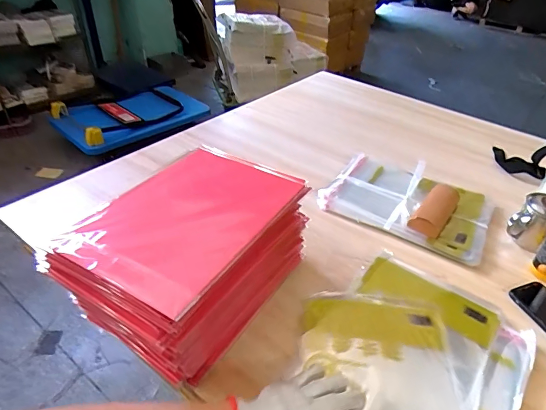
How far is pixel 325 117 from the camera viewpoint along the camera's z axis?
1136 millimetres

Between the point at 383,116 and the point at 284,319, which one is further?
the point at 383,116

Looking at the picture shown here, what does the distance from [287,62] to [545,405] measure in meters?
2.44

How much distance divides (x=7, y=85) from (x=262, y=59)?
58.03 inches

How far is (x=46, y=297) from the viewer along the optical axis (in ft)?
5.64

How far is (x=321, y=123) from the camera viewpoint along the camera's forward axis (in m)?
1.11

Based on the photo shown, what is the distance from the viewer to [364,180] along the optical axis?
2.990 ft

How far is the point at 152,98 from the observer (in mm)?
2434

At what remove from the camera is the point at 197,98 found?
2679 millimetres

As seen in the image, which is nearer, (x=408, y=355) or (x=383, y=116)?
(x=408, y=355)

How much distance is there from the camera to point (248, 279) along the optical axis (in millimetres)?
550

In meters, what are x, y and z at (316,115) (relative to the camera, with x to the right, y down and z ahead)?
(0.131, -0.266, 1.149)

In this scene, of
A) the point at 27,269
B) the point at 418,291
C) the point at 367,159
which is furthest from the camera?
the point at 27,269

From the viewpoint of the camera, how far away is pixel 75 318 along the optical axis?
1.77 m

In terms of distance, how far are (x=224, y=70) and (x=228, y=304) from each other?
7.888 feet

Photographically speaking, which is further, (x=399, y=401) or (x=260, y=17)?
(x=260, y=17)

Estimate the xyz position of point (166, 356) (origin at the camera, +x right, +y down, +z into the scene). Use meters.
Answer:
(-0.121, 0.173, 0.453)

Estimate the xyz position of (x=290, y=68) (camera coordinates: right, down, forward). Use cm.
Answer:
(12.1, -91.4, 260.6)

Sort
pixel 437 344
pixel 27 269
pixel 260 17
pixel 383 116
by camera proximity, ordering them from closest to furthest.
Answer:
pixel 437 344 → pixel 383 116 → pixel 27 269 → pixel 260 17

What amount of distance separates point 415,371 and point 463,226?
1.198 ft

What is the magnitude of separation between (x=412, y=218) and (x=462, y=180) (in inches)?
11.74

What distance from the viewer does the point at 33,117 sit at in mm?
2377

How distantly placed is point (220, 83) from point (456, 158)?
6.725 feet
